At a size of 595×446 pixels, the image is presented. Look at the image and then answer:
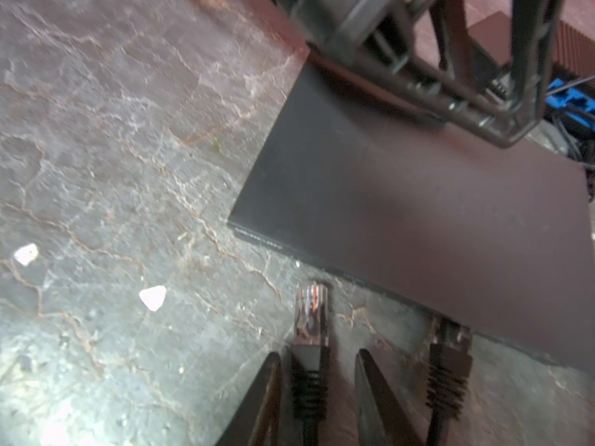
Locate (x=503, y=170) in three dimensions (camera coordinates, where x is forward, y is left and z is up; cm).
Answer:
(12.3, -10.4, 2.5)

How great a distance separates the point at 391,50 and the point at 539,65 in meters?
0.06

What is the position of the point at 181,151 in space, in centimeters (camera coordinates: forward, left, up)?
(12.9, 5.6, 3.3)

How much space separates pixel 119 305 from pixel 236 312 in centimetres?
4.3

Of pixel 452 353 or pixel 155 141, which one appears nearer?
pixel 452 353

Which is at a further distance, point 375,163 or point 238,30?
point 238,30

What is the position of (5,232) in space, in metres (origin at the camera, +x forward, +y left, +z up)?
(0.108, 0.112, -0.003)

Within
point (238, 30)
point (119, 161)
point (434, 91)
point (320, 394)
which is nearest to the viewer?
point (434, 91)

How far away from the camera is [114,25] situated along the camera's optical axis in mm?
148

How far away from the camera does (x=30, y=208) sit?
0.11 m

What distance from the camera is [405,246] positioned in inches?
3.97

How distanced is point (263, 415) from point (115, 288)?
7.3 cm

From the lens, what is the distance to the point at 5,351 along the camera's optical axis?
0.315ft

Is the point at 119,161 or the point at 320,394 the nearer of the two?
the point at 320,394

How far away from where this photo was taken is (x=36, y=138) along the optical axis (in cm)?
12.2

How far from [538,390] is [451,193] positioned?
0.10m

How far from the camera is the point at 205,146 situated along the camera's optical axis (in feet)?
0.43

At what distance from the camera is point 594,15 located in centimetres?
24.6

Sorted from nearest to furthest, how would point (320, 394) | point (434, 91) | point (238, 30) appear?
point (434, 91)
point (320, 394)
point (238, 30)

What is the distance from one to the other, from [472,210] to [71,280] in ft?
0.55

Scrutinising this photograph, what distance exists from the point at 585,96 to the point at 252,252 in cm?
22.6

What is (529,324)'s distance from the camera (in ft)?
0.32

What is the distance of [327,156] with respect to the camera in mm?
109
